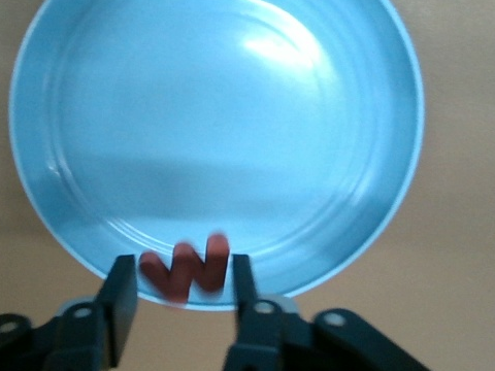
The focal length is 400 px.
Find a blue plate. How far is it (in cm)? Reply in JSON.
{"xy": [218, 75], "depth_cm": 20.4}
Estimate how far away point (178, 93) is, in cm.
20.6
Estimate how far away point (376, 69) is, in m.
0.19
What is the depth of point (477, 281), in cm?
24.1
